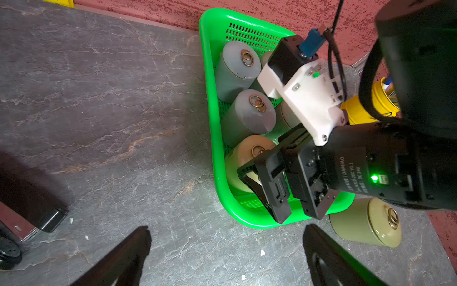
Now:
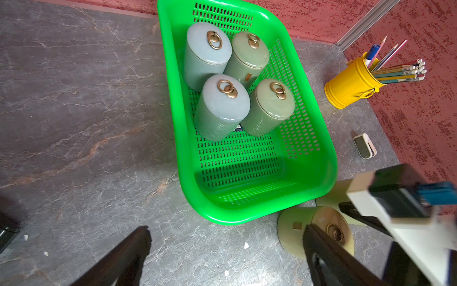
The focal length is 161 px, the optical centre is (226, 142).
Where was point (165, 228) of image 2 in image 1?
[190, 227]
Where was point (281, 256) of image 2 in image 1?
[295, 267]
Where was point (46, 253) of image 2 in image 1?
[86, 237]
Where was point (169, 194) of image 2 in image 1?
[194, 195]
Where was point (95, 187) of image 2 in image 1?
[131, 182]
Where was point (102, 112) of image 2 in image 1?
[140, 114]
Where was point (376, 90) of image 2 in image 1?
[393, 114]
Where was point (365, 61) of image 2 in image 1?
[383, 86]
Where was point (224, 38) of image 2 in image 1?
[256, 56]
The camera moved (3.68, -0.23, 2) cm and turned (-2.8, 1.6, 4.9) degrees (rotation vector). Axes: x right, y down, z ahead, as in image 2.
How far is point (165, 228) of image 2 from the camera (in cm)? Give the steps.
Match in image 1: (190, 227)
Lens distortion: small, but non-square pixels can throw off triangulation
Depth ≈ 24.2 cm
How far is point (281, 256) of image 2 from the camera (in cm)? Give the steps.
Match in image 1: (295, 267)
Lens distortion: small, but non-square pixels can throw off triangulation
Depth ≈ 28.9 cm
